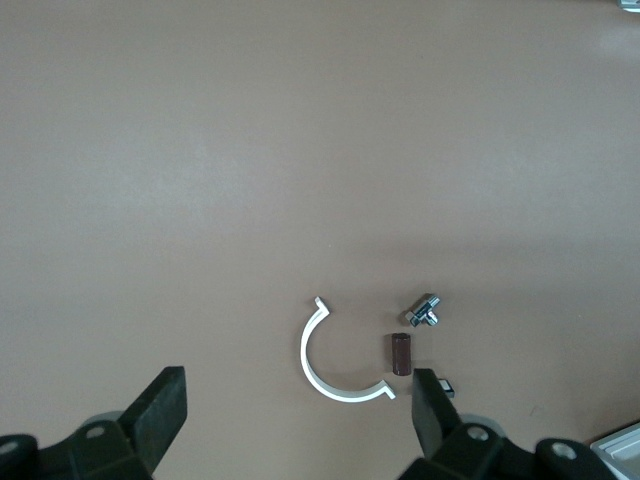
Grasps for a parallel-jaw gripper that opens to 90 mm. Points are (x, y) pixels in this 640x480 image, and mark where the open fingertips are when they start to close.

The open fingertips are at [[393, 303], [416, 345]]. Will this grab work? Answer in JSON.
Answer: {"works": false, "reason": "slips"}

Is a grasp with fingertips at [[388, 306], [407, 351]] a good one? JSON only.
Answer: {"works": false, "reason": "misses"}

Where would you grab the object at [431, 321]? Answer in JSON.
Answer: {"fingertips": [[414, 298], [435, 327]]}

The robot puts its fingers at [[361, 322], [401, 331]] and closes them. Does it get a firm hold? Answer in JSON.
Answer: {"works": false, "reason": "finger_hits_object"}

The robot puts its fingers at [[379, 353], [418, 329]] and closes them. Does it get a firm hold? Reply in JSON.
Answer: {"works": true}

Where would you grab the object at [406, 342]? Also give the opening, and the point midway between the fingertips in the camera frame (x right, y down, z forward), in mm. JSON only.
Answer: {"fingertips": [[385, 353], [414, 352]], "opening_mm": 48, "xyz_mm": [124, 176, 624]}

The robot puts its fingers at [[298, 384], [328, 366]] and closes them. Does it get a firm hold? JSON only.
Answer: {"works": true}

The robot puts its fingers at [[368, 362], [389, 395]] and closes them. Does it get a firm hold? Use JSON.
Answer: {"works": false, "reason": "off_balance"}

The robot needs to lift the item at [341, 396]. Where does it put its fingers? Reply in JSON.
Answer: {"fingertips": [[308, 384], [324, 371]]}

